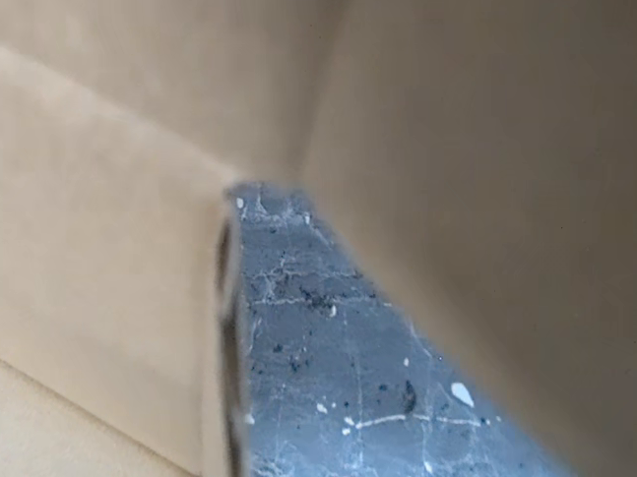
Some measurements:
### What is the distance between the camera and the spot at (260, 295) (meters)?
Approximately 0.255 m.

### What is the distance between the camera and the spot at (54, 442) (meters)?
Approximately 0.228 m.

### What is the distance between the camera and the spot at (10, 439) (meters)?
Approximately 0.225 m.

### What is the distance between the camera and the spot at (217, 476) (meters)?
Approximately 0.086 m.

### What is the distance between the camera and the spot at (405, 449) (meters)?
Approximately 0.248 m.

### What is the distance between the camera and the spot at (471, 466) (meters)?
Approximately 0.250 m.

